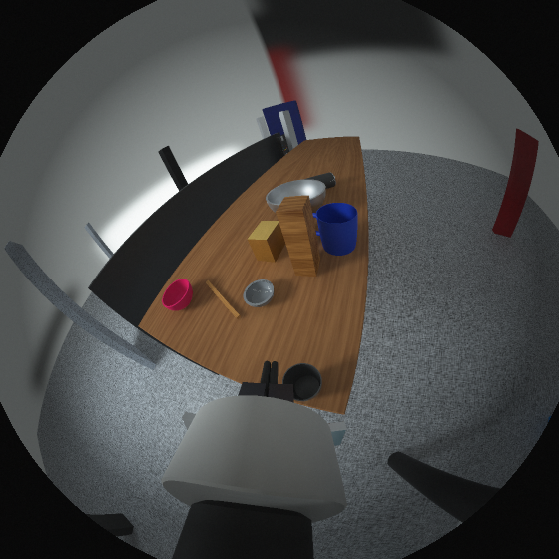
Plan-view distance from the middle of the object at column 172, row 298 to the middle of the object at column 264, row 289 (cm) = 20.0
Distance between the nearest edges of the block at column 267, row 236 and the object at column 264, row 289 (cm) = 6.4
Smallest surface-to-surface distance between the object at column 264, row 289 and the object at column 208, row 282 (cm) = 2.5
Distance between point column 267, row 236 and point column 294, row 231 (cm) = 10.1
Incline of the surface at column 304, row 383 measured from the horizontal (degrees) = 1
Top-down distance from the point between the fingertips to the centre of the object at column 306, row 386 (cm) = 1.5
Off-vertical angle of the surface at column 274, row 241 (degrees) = 0
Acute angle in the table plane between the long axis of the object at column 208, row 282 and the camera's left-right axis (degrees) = 47
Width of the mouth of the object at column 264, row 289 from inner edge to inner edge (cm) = 4.9
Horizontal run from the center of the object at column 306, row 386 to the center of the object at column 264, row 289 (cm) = 18.2
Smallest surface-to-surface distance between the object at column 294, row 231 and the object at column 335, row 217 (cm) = 2.0
